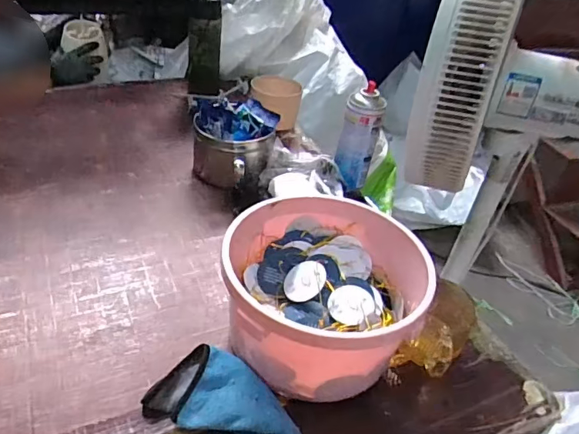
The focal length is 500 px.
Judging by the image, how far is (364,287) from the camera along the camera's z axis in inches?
23.26

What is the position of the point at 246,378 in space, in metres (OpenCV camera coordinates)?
(-0.045, 0.169, 0.511)

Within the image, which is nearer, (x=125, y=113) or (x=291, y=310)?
(x=291, y=310)

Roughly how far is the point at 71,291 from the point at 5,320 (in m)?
0.079

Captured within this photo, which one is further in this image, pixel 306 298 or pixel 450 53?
pixel 450 53

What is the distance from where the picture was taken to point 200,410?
483mm

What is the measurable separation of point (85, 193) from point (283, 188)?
316 millimetres

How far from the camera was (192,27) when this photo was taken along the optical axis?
1.007 metres

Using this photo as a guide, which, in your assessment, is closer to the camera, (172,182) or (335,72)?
(172,182)

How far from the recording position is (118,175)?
2.757ft

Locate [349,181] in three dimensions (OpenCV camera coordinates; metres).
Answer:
(0.103, -0.061, 0.863)

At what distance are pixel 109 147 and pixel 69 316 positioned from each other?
1.365ft

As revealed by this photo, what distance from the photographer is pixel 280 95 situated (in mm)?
1003

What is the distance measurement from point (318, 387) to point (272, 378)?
0.048 m

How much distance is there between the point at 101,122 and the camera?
0.978m

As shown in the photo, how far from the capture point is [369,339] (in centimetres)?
46.3

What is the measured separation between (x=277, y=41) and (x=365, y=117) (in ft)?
1.656

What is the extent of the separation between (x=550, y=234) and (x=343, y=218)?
5.861ft

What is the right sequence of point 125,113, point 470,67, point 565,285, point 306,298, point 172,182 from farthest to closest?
point 565,285 → point 125,113 → point 172,182 → point 470,67 → point 306,298

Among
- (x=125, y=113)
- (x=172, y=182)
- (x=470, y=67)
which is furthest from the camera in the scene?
(x=125, y=113)

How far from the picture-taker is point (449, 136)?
2.236 ft

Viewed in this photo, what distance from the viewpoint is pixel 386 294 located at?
0.605 m

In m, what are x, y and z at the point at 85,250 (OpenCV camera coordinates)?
(-0.283, 0.046, 0.681)
